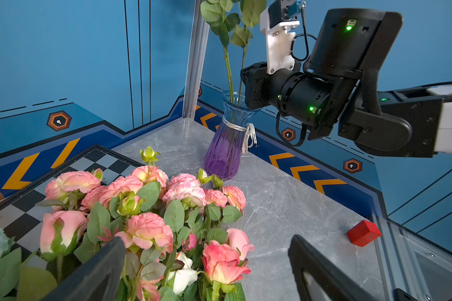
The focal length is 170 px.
Someone wants to drag the vase to the checkerboard seen at (15,215). Do they drag it right or left in the picture?

left

Along the image's horizontal axis, which side of the pale pink bloom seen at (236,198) do the jaws fall on?

left

Imagine the robot picked up the checkerboard seen at (15,215) and placed it at the vase. Would it have moved the object closer to the camera or farther from the camera?

farther

